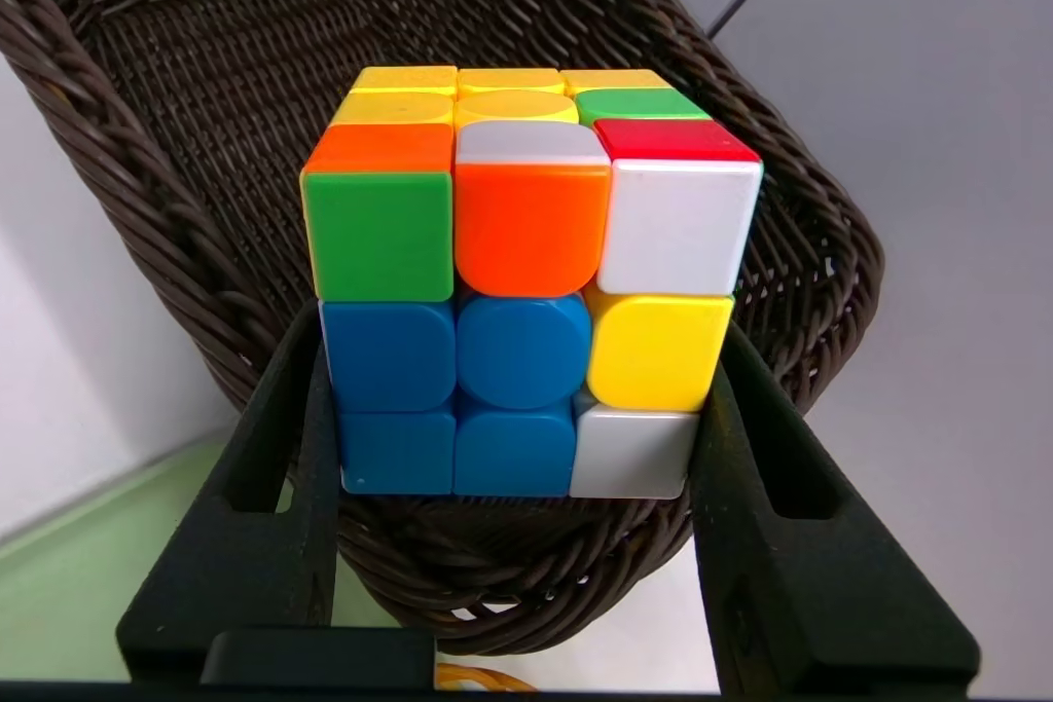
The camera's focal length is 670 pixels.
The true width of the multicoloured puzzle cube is 2.4 inches.
